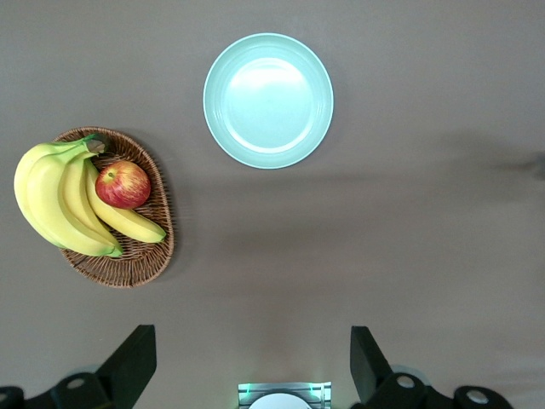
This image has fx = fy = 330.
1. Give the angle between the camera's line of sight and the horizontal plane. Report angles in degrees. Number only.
74
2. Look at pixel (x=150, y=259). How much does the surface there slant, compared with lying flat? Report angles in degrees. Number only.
27
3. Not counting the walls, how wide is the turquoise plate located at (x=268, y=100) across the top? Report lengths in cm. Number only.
18.5
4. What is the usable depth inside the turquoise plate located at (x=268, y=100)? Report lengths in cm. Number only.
1.9
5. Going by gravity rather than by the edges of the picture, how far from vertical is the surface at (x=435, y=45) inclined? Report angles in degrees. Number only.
90
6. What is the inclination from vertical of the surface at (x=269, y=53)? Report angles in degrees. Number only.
75
